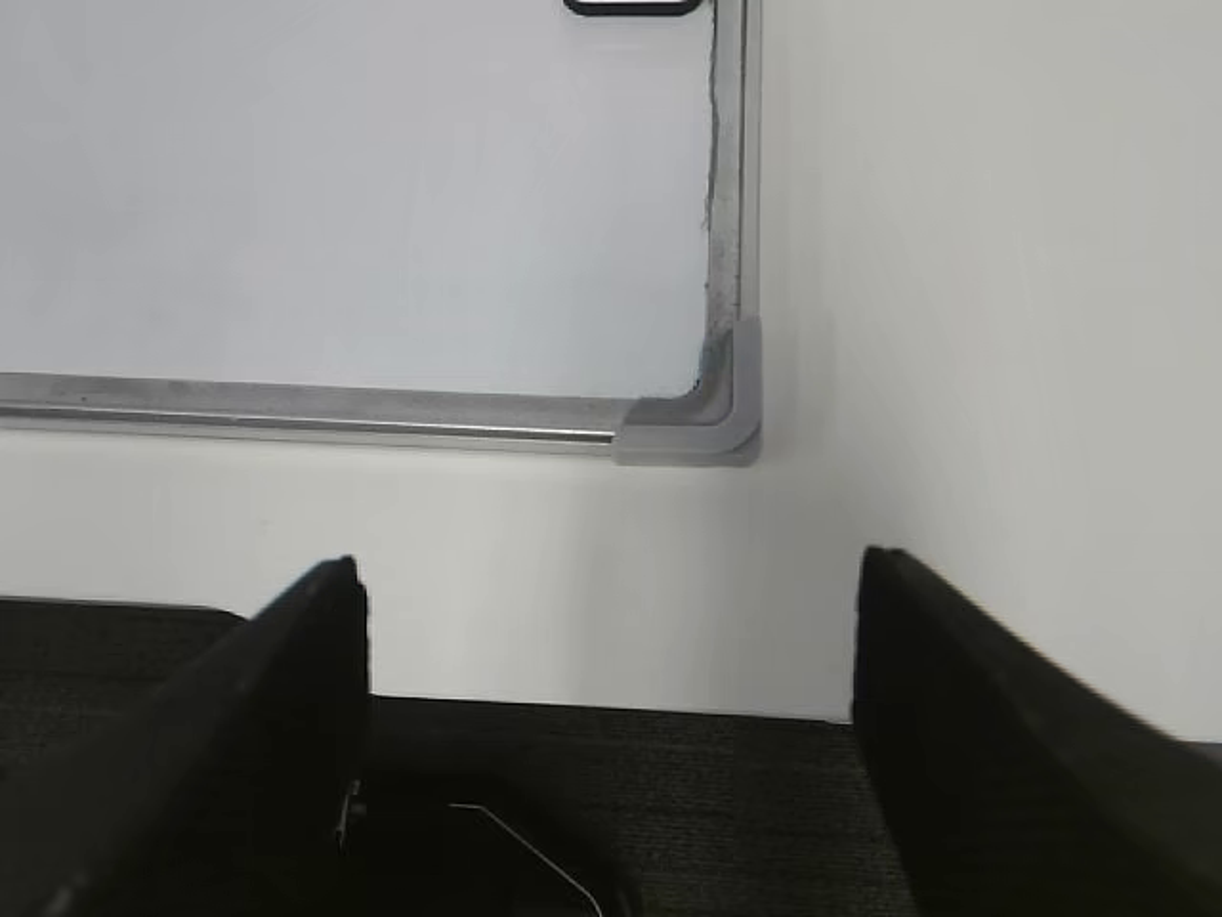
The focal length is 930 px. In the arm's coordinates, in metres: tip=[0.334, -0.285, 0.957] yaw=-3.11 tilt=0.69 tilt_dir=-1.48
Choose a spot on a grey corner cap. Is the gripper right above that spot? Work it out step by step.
Grey corner cap: pixel (711, 425)
Where the gripper would land: (623, 652)
Offset right in the image ≈ 0.027 m
Offset up in the image ≈ 0.066 m
Image right, in the arm's axes = (cos(yaw), sin(yaw)) = (cos(-3.11), sin(-3.11)) = (-1.000, -0.032)
Image up, in the arm's axes = (-sin(yaw), cos(yaw)) = (0.032, -1.000)
Move = offset right × image right + offset up × image up = 0.027 × (-1.000, -0.032) + 0.066 × (0.032, -1.000) = (-0.025, -0.067) m
Goal = tip + move = (0.334, -0.285) + (-0.025, -0.067) = (0.309, -0.352) m
Distance to move = √((-0.025)² + (-0.067)²) = 0.072 m
Lined up (within 0.02 m)? 0.072 ≥ 0.02, so no
